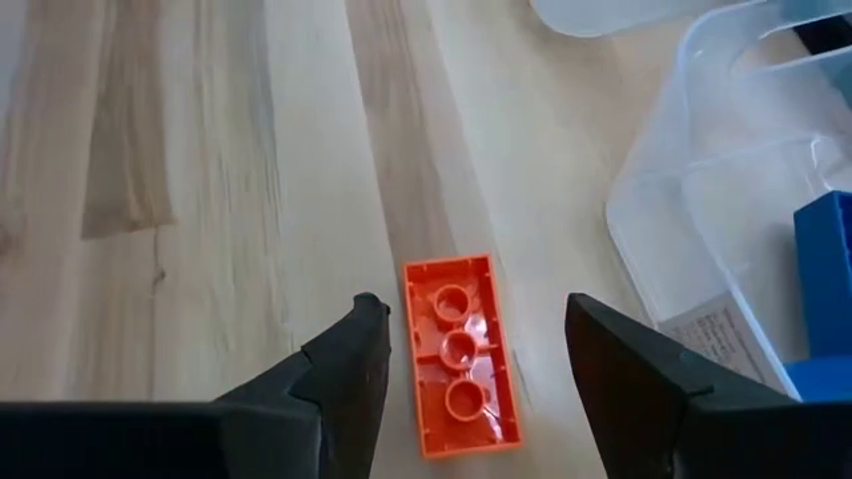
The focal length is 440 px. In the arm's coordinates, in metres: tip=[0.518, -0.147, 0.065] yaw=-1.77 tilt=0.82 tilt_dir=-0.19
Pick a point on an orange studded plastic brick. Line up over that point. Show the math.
Orange studded plastic brick: at (462, 378)
Where the gripper would land: (468, 352)
Offset right in the picture ≈ -0.001 m
Offset up in the picture ≈ -0.008 m
Picture right, in the arm's axes = (cos(yaw), sin(yaw)) = (cos(-1.77), sin(-1.77)) = (-0.198, -0.980)
Picture up, in the arm's axes = (-sin(yaw), cos(yaw)) = (0.980, -0.198)
Move = offset right × picture right + offset up × picture up = -0.001 × (-0.198, -0.980) + (-0.008) × (0.980, -0.198) = (-0.008, 0.003) m
Goal = tip + move = (0.518, -0.147) + (-0.008, 0.003) = (0.510, -0.144) m
Length of the move = √((-0.008)² + 0.003²) = 0.009 m
Lined up to begin with (within 0.02 m)? 0.009 < 0.02, so yes
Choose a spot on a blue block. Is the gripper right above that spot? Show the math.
Blue block: at (823, 218)
Where the gripper would land: (468, 352)
Offset right in the picture ≈ 0.132 m
Offset up in the picture ≈ 0.047 m
Picture right, in the arm's axes = (cos(yaw), sin(yaw)) = (cos(-1.77), sin(-1.77)) = (-0.198, -0.980)
Picture up, in the arm's axes = (-sin(yaw), cos(yaw)) = (0.980, -0.198)
Move = offset right × picture right + offset up × picture up = 0.132 × (-0.198, -0.980) + 0.047 × (0.980, -0.198) = (0.020, -0.139) m
Goal = tip + move = (0.518, -0.147) + (0.020, -0.139) = (0.538, -0.286) m
Length of the move = √(0.020² + (-0.139)²) = 0.140 m
Lined up (within 0.02 m)? 0.140 ≥ 0.02, so no
